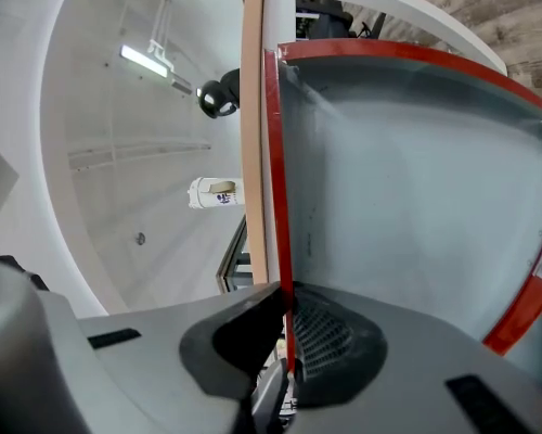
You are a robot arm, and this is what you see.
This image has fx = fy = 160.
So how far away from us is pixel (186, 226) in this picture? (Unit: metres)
4.62 m
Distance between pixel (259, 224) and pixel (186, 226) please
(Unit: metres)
5.02 m
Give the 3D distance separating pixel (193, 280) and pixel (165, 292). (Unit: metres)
1.21 m
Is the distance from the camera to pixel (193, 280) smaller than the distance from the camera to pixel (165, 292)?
no
